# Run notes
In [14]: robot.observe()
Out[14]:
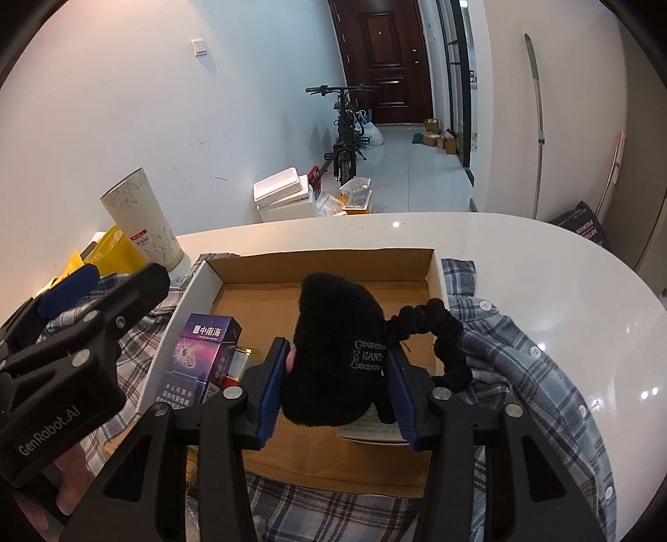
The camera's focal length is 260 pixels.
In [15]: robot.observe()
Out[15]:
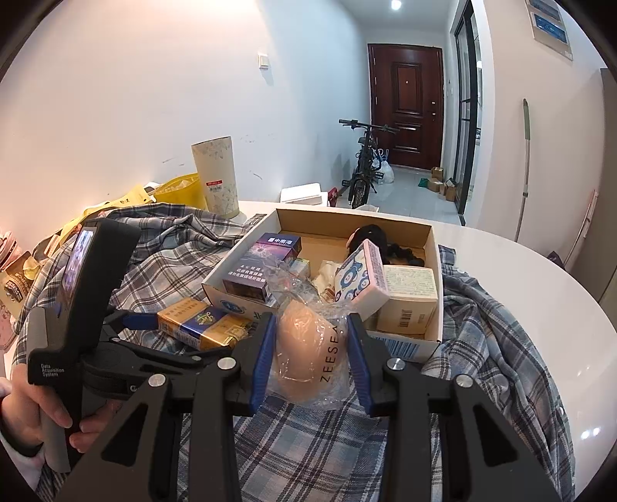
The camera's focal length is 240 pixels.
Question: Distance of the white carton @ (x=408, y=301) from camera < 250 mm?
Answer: yes

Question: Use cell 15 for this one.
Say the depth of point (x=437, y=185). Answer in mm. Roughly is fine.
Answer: 2573 mm

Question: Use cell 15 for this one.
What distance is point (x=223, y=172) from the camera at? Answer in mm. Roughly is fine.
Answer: 415 mm

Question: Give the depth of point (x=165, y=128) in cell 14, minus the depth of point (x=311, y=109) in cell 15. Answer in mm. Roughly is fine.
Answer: -903 mm

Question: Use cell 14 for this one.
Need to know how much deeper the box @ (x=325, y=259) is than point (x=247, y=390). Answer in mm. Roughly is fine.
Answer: 150 mm

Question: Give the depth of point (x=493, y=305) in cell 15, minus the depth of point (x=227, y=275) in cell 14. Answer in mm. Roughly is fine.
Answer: -81 mm

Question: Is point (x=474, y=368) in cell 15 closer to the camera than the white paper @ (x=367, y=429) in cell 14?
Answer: no

